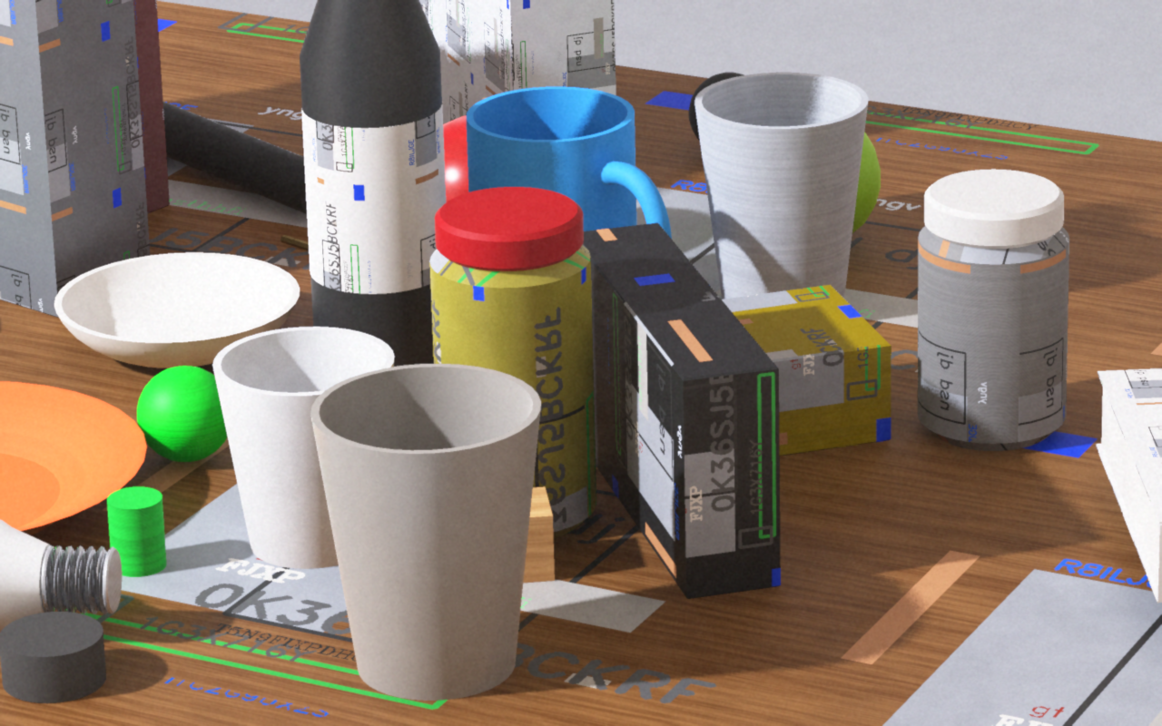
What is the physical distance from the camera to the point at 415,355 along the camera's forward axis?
1913 millimetres

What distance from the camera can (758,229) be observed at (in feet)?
6.331

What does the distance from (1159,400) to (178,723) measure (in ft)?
1.357

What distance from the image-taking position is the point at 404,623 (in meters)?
1.613

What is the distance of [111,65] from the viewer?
1978 mm

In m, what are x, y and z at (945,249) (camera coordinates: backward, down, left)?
(-1.799, -0.046, -0.148)

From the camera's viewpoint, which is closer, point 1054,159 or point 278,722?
point 278,722

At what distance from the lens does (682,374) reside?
1671 mm

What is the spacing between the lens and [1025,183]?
5.960 ft

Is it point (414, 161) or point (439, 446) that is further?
point (414, 161)

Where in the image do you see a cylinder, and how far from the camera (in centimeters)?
(137,530), 172.6 centimeters

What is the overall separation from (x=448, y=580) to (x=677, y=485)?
12.8 centimetres

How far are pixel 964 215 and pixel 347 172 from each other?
0.886 ft

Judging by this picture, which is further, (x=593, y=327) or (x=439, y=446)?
(x=593, y=327)

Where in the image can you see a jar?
[525, 321]

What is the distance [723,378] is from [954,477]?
16.9 centimetres

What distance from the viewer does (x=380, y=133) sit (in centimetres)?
187.1

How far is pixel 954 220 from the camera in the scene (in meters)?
1.791

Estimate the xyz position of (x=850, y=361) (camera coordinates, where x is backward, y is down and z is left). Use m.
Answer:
(-1.819, -0.001, -0.110)
